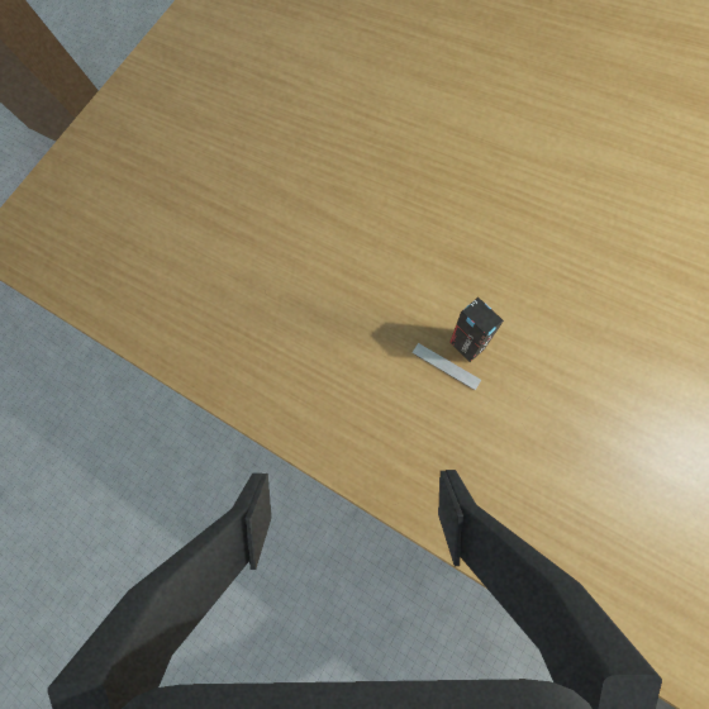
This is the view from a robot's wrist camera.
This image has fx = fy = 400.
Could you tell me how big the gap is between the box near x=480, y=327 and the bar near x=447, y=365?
Approx. 1 centimeter.
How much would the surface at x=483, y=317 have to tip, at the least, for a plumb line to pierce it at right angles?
Approx. 0 degrees.
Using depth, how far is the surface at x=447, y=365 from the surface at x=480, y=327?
Approx. 9 centimeters.
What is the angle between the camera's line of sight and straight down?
Approx. 17 degrees.
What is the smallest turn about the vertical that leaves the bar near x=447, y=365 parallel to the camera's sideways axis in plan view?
Approx. 34 degrees.
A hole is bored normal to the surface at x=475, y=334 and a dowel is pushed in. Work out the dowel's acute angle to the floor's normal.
Approx. 89 degrees.
